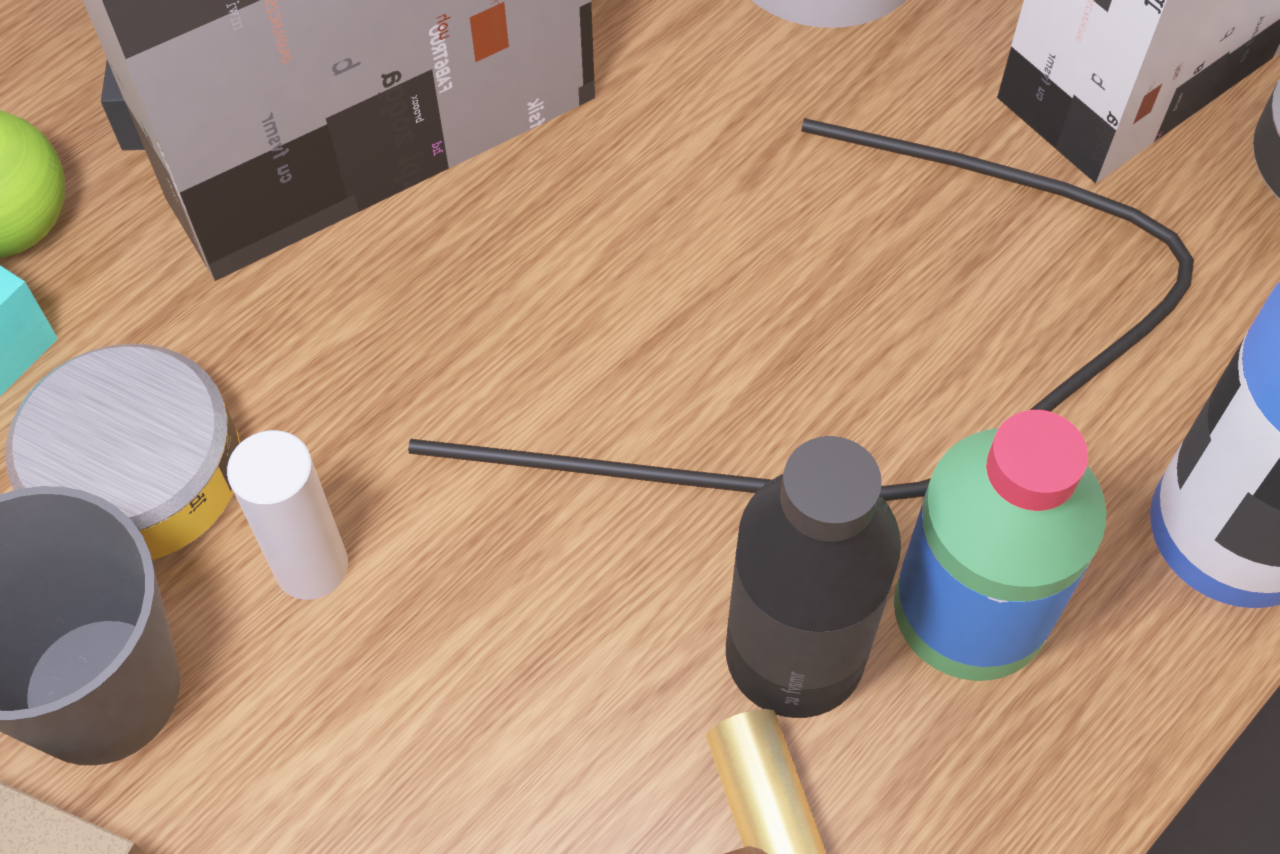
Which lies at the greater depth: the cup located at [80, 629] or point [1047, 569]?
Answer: the cup located at [80, 629]
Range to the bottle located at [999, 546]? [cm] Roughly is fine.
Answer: 55 cm
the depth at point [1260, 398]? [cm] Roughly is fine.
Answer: 55 cm
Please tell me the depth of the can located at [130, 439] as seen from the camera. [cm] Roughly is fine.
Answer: 64 cm
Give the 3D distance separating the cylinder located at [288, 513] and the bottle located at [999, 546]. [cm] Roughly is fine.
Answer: 24 cm
